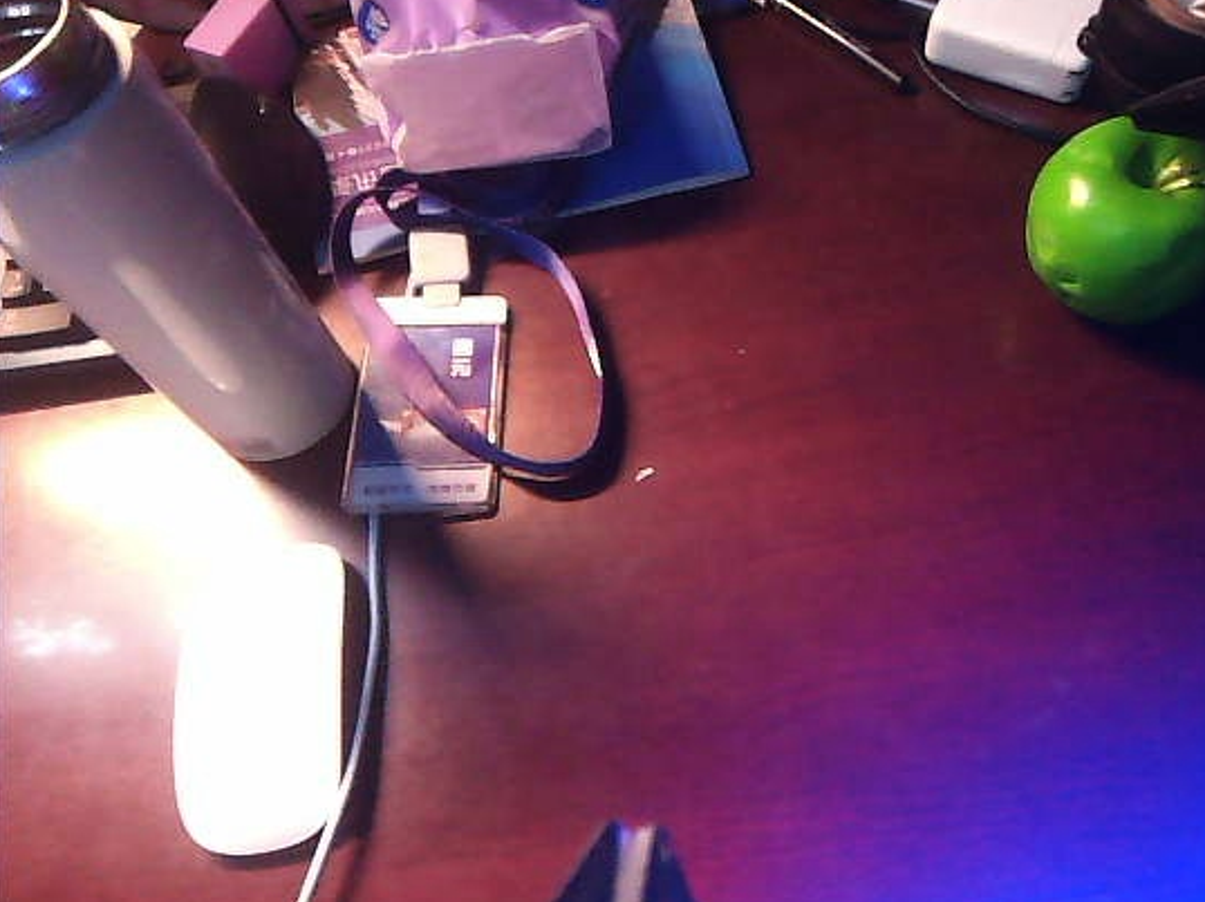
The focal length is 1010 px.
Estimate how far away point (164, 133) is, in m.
0.298
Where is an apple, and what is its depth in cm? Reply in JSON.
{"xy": [1132, 213], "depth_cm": 38.5}
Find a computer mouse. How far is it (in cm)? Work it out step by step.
Position in the image: (260, 643)
Opposite edges: (254, 854), (262, 557)
Apparent span = √((262 - 254)² + (854 - 557)²) = 297 px
Real span ≈ 10.9 cm
Distance from the camera = focal length × real span / apparent span = 1010 × 10.9 / 297 = 37.1 cm
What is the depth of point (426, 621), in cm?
39.4
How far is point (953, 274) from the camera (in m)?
0.460
